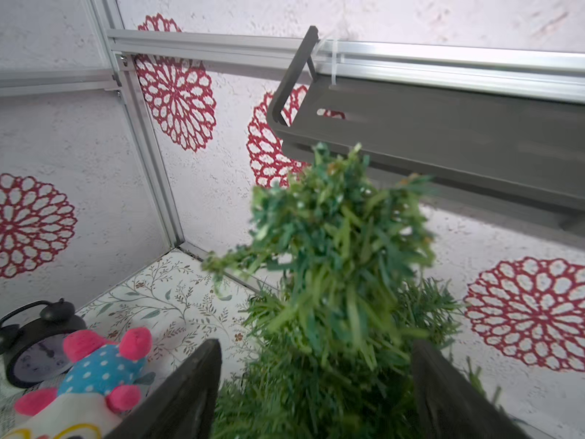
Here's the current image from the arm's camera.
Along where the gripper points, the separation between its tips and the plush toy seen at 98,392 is 12.2 cm.
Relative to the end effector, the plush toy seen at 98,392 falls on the left.
